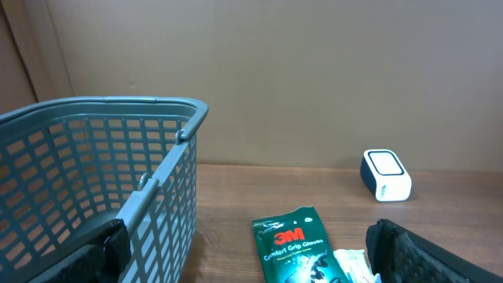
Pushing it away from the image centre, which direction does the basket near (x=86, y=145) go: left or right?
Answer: Left.
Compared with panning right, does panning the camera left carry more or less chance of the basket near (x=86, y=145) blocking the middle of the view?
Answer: More.
